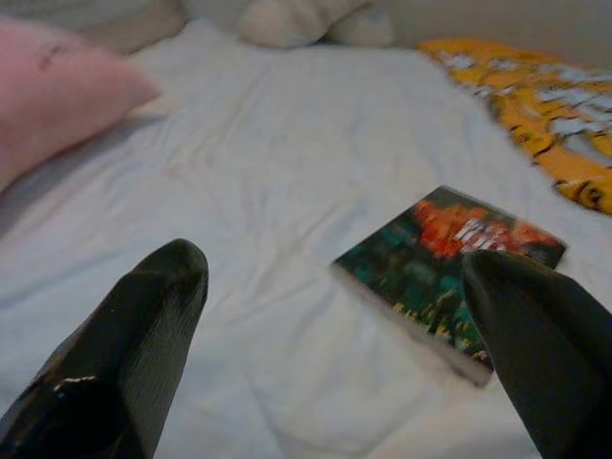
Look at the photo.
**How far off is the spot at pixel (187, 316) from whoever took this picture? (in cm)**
8.6

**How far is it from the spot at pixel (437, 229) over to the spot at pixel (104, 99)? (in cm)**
40.4

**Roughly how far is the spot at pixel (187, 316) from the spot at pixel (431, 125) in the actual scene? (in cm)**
62.7

